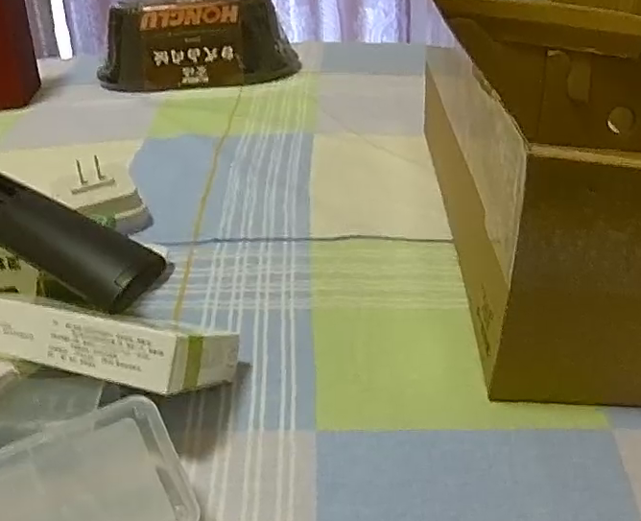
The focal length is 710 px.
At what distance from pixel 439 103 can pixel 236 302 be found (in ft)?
0.730

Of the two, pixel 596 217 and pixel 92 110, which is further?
pixel 92 110

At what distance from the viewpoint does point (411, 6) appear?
1576 mm

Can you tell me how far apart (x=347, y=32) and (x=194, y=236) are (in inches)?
51.31

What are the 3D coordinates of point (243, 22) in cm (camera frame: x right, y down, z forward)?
(-6.8, -24.1, 69.5)

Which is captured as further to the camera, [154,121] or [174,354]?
[154,121]

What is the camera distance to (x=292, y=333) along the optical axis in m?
0.380

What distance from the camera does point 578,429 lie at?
324mm

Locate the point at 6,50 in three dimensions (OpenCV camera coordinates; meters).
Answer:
(-0.301, -0.226, 0.658)

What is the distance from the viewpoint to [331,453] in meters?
0.308

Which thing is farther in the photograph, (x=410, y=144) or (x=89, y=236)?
(x=410, y=144)

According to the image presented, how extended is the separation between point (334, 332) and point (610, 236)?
15.8cm

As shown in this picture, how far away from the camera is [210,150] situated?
0.582 m

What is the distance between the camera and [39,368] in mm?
299

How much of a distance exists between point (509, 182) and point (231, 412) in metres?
0.164

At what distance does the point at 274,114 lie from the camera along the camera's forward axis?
64.5 centimetres

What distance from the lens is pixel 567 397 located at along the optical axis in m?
0.335
